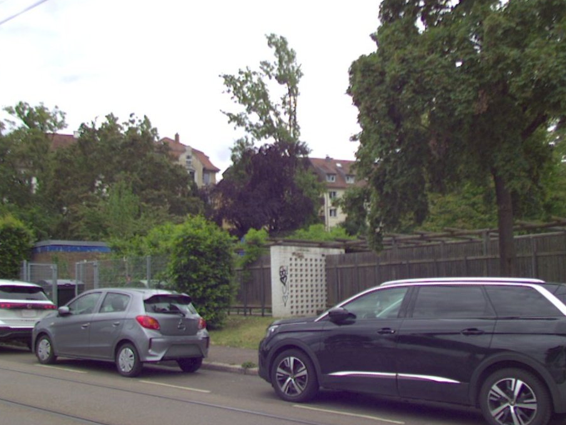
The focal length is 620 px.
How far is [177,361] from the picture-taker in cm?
1070

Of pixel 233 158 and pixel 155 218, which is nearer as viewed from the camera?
pixel 155 218

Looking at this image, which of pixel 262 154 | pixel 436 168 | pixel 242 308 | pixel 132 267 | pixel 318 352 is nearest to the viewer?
pixel 318 352

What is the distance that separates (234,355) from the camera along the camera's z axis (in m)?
12.6

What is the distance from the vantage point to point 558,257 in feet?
52.2

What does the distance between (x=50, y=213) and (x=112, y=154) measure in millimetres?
13521

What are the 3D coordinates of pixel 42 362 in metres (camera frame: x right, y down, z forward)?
(-4.57, 2.77, 11.57)

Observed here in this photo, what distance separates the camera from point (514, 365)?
6661mm

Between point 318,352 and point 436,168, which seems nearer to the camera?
point 318,352

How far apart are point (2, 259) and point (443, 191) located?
20593 millimetres

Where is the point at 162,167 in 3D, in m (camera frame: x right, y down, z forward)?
(-8.50, -3.06, 43.82)

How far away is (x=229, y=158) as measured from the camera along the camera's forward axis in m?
78.9

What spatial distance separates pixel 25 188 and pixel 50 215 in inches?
139

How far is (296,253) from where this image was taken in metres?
20.4

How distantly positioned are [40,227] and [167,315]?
44.1 meters

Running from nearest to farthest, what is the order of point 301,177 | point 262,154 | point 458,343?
point 458,343
point 262,154
point 301,177

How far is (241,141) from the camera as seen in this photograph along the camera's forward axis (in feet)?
261

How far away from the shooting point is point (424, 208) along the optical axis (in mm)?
12428

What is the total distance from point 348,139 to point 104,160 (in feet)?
123

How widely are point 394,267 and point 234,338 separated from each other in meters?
6.43

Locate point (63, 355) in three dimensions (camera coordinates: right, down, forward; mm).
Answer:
(-4026, 2536, 11168)

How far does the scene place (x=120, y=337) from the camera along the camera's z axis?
33.4 ft

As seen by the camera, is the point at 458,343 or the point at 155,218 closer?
the point at 458,343
